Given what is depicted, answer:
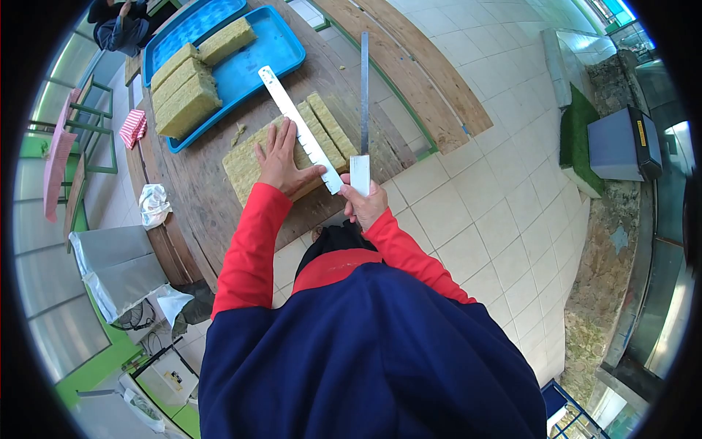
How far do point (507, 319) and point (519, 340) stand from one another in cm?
34.1

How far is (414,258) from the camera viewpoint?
1.168ft

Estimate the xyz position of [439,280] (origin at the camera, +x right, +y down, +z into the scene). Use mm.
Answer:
(135, 95, 344)

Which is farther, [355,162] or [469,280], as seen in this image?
[469,280]

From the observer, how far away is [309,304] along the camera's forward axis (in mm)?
312

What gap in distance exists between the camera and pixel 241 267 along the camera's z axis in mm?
285

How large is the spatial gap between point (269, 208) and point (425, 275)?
0.265 metres

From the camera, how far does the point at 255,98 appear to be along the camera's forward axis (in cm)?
42.8

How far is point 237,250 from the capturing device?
0.290m

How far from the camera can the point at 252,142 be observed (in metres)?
0.375

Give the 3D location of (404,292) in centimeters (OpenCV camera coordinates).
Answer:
(6.1, 9.1, 27.9)

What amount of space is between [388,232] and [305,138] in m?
0.221

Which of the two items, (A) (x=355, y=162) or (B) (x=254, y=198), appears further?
(A) (x=355, y=162)

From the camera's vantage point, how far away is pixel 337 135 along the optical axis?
0.380 m

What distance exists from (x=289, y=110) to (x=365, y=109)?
0.144 metres

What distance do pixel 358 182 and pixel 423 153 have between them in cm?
89.4

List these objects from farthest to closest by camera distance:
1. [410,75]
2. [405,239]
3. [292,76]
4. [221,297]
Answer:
[410,75] > [292,76] > [405,239] > [221,297]

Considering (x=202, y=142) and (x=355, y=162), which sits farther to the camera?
(x=202, y=142)

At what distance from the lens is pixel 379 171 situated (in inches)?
18.12

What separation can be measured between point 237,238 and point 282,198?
9.5 centimetres

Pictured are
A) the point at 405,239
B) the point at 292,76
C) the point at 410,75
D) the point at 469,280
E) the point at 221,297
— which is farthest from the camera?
the point at 469,280

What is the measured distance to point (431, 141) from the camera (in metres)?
0.767

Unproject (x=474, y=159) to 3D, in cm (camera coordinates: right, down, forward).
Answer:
(71.0, -38.3, 118.8)
